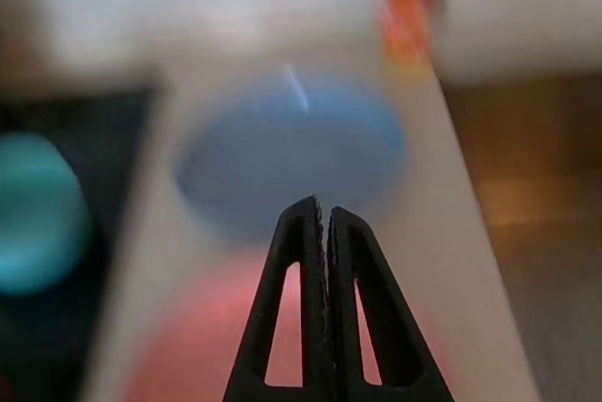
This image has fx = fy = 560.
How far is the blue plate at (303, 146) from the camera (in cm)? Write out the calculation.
Actual span ≈ 20.2 cm
Endpoints: (176, 178), (398, 123)
Span in pixels = √((398 − 176)² + (178 − 123)²) = 229 px
Depth = focal length × actual span / span in pixels = 560 × 20.2 / 229 = 49.4 cm
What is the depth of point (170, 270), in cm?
45.1
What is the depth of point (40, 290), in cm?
45.8
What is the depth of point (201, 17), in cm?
66.6
